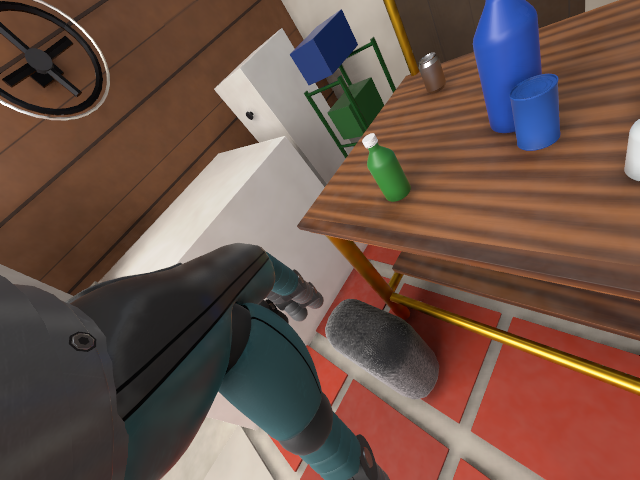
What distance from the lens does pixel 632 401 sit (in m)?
0.785

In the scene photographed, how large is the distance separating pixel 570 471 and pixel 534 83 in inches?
40.98

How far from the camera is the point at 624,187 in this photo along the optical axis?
422mm

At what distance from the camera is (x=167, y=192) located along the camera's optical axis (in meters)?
2.011

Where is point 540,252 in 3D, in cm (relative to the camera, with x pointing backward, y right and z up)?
(-43.3, 35.4, -2.0)

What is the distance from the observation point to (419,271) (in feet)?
3.449

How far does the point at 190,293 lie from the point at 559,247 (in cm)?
53.9

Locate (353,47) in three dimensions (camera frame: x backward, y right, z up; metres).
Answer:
(-1.289, 0.160, 0.921)

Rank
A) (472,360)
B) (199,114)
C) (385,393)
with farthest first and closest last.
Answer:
1. (199,114)
2. (385,393)
3. (472,360)

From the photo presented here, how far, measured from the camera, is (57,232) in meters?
1.664

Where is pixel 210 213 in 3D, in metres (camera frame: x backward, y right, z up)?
(-1.202, -0.488, 0.118)

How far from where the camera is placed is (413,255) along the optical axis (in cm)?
111.3

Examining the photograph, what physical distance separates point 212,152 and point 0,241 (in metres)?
1.346

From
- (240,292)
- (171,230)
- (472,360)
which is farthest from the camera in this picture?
(171,230)

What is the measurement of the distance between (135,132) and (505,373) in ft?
8.011

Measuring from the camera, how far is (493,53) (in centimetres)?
51.6

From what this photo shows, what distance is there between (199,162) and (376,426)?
2078mm

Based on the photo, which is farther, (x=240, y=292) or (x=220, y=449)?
(x=220, y=449)

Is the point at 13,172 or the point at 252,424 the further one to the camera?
the point at 13,172

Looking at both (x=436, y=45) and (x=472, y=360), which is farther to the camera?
(x=436, y=45)

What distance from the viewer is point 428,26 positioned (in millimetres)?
1800

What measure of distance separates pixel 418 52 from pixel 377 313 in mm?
1982

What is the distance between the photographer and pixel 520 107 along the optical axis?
0.510 meters
